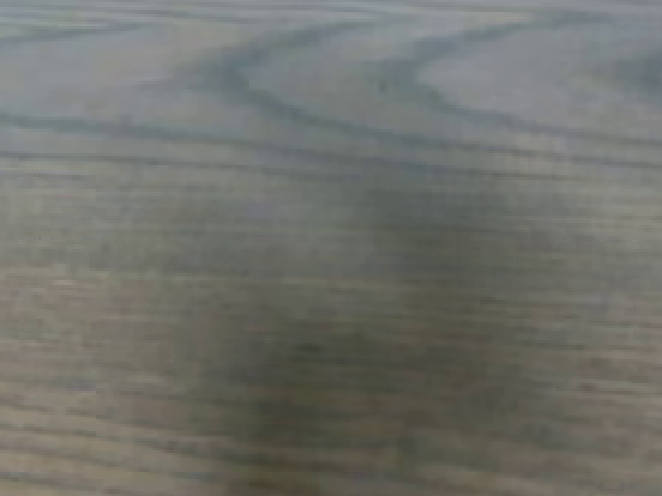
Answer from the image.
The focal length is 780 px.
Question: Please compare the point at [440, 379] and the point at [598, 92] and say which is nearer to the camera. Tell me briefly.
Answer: Closer: the point at [440, 379]

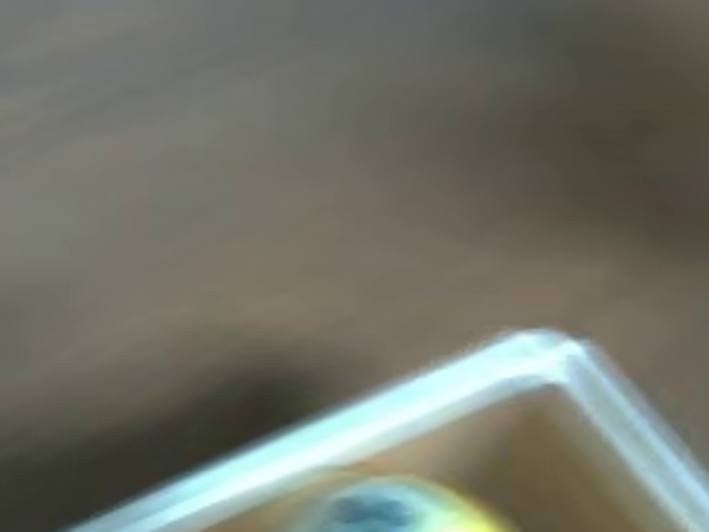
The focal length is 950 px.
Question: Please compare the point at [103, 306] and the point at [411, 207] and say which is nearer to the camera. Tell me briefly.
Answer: Closer: the point at [103, 306]

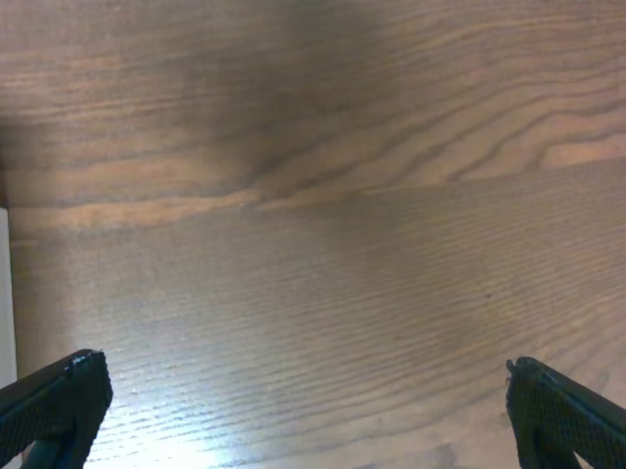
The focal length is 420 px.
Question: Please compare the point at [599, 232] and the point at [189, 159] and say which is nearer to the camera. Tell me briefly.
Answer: Closer: the point at [189, 159]

